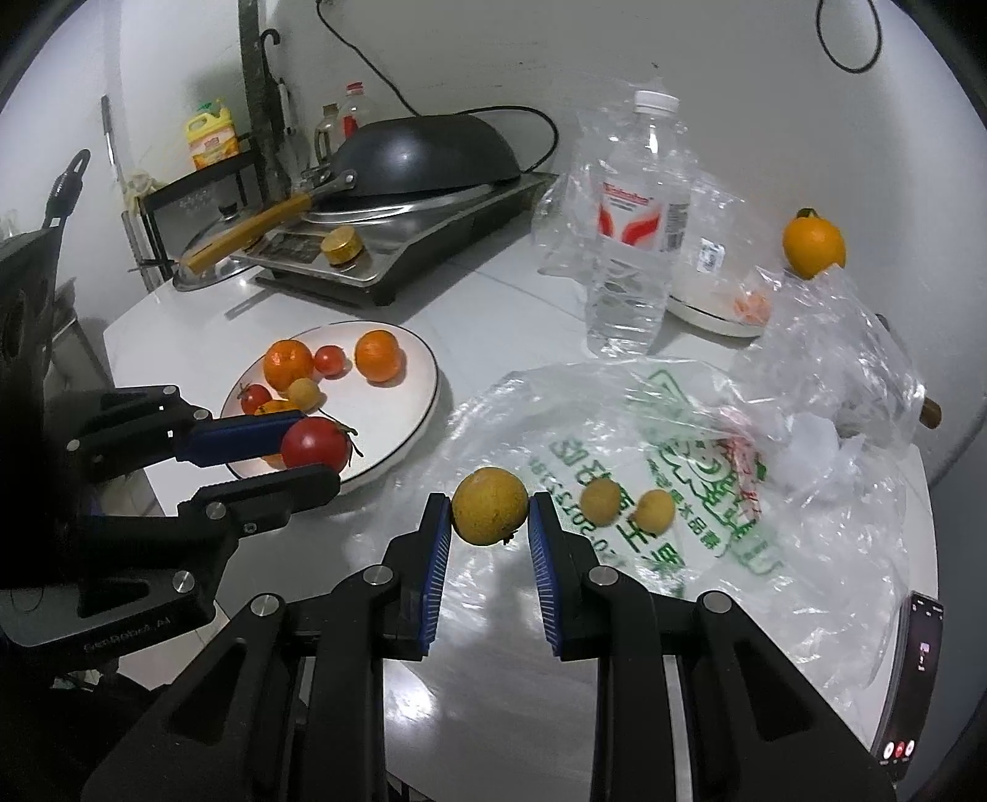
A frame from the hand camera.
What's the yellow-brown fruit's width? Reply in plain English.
Just about 0.024 meters.

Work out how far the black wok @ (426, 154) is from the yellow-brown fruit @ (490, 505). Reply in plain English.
I get 0.465 meters.

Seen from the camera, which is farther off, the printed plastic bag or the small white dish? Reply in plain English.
The small white dish is further.

